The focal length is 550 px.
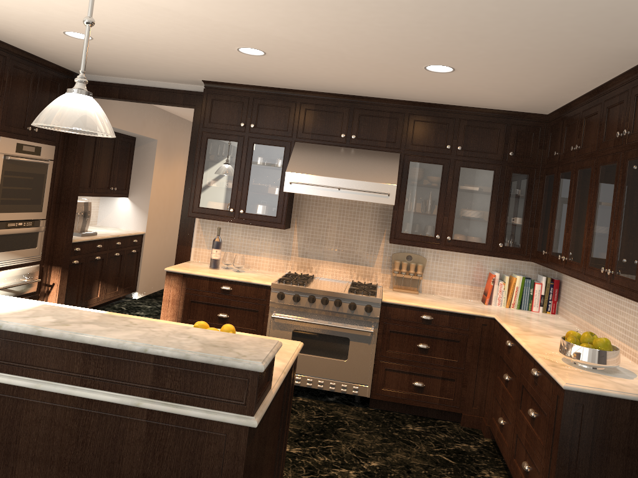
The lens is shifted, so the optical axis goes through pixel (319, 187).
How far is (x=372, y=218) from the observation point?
16.7ft

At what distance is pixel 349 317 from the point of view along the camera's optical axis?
445 centimetres

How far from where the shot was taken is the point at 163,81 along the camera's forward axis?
17.4 feet

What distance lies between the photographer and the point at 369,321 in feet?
14.6

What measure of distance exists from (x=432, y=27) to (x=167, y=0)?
54.5 inches

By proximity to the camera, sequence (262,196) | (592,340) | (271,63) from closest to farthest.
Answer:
(592,340)
(271,63)
(262,196)

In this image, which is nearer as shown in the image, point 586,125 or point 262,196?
point 586,125

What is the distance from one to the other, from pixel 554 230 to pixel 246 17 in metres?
2.76

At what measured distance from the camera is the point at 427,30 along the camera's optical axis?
112 inches

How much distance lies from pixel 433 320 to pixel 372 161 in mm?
1405

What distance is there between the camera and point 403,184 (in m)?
4.78

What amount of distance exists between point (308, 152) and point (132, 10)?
2043 mm

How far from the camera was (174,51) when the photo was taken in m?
4.04

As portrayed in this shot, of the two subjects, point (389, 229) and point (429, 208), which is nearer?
point (429, 208)

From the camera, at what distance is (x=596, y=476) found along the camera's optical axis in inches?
105

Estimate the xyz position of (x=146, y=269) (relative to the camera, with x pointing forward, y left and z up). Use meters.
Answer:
(7.58, 2.38, -1.14)

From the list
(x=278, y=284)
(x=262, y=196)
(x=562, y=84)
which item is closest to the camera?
(x=562, y=84)

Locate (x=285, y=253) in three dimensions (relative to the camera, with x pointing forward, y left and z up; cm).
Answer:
(519, 31, -63)

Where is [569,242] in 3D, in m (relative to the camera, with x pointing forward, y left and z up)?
(3.78, -1.72, -0.38)

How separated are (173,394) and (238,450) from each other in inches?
11.3

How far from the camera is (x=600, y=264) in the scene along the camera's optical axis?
3.22 meters

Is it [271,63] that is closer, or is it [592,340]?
[592,340]

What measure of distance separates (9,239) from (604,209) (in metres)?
4.62
